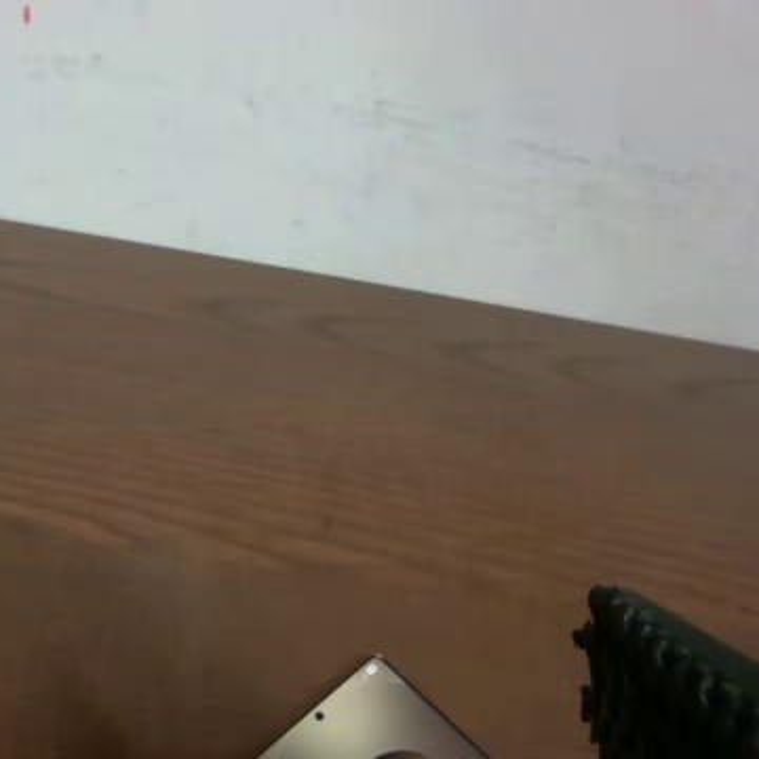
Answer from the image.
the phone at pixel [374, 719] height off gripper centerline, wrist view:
down by 15 centimeters
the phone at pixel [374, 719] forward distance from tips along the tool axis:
10 centimeters
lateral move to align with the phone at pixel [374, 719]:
right by 3 centimeters
